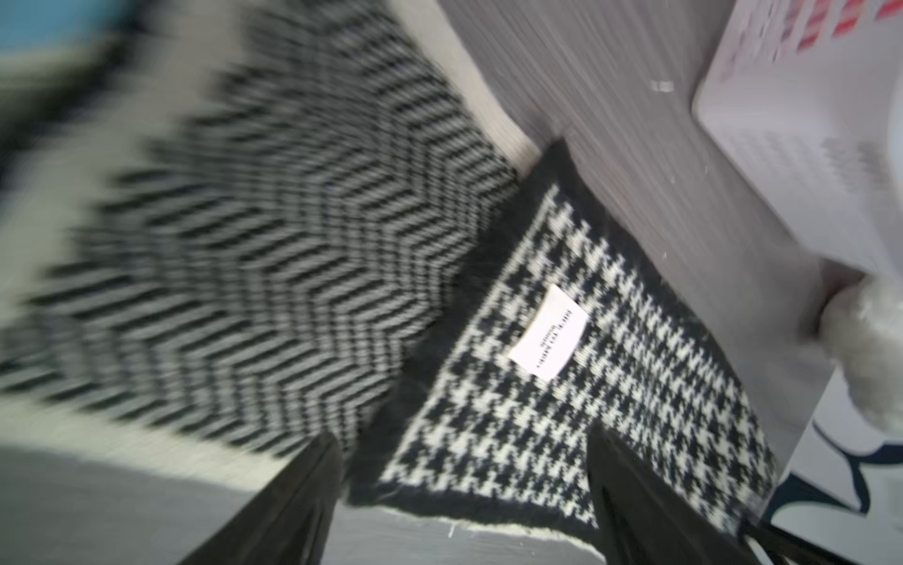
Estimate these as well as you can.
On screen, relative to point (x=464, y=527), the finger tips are higher.
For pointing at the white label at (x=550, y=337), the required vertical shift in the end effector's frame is down.
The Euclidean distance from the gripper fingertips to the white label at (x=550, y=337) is 11 cm.
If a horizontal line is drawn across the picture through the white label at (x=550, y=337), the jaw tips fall below it.
